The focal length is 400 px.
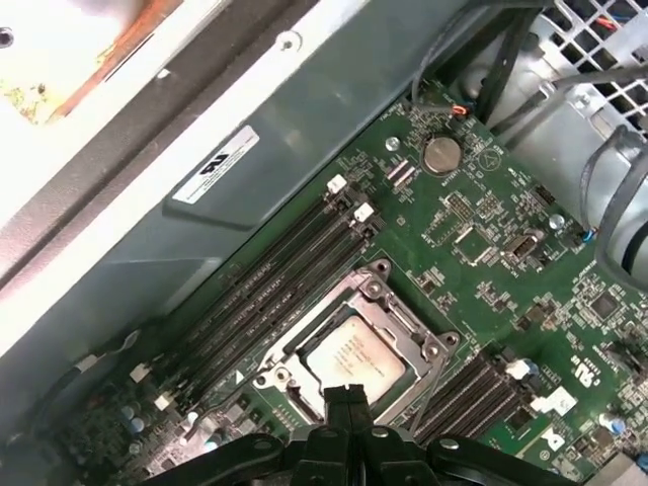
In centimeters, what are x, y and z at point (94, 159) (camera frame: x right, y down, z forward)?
(-4.5, -1.7, 7.8)

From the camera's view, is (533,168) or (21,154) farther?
(21,154)

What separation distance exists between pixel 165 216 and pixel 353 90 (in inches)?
3.57

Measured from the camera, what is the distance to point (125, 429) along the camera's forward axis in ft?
0.762

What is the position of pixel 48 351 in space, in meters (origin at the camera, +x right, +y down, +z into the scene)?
(-0.101, 0.038, 0.146)

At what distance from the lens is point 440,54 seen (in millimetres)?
220

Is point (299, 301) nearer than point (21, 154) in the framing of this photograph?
Yes

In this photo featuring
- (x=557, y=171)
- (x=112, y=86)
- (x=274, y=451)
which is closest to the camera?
(x=274, y=451)

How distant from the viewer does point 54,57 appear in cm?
24.6

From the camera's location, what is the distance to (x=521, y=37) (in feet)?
0.748

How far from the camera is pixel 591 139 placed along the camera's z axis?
0.234 metres

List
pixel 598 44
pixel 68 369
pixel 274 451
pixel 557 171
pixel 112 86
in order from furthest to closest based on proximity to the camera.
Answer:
pixel 112 86, pixel 557 171, pixel 598 44, pixel 68 369, pixel 274 451

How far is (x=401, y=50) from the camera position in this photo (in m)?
0.164

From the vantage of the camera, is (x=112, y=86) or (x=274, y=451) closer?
(x=274, y=451)

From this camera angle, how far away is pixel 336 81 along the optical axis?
0.137m

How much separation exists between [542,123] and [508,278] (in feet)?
0.316

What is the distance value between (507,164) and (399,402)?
14.6cm

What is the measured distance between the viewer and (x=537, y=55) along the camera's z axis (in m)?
0.238

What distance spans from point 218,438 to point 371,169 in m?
0.176

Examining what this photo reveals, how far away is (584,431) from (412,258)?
0.135 meters

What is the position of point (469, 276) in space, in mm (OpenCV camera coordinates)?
(82, 17, 224)

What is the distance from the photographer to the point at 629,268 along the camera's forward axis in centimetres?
22.3

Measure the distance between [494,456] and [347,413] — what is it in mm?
44
